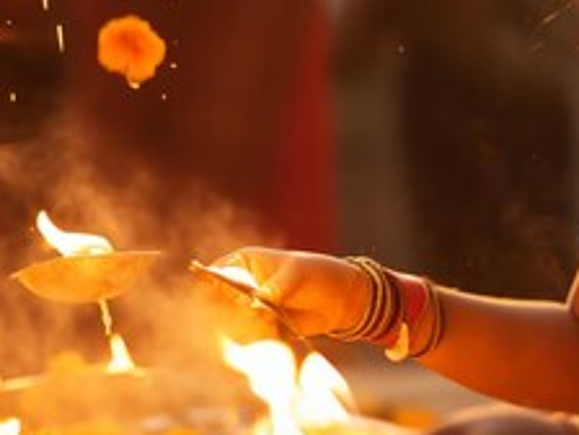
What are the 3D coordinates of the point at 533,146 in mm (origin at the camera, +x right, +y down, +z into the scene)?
(837, -245, 6574)

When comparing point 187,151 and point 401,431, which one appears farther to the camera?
point 187,151

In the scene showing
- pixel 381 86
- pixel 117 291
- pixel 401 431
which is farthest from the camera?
pixel 381 86

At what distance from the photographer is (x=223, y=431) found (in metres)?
4.15

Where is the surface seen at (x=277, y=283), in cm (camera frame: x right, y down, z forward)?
(-2, 11, 313)

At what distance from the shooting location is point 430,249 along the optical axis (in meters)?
6.12

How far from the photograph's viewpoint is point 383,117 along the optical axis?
36.6 ft

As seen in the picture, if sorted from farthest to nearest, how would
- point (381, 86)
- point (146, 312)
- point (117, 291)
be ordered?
point (381, 86) → point (146, 312) → point (117, 291)

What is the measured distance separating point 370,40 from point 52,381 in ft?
11.3

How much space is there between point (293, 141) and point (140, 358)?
101 centimetres

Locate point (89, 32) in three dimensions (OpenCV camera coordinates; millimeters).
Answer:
(-588, -546, 5787)

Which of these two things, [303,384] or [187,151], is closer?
[303,384]

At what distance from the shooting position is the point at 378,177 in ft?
36.1

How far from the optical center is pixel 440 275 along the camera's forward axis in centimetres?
541

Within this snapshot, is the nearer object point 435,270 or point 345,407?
point 345,407

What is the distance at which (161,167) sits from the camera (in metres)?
5.58

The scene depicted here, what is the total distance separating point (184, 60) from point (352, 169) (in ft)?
17.7

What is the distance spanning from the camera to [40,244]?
467cm

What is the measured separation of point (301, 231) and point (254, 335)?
273cm

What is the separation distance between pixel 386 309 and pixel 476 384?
0.30 m

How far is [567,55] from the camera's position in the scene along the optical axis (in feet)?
23.8

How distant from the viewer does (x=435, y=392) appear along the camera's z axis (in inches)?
261

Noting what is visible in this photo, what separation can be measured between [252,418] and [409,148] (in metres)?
3.14
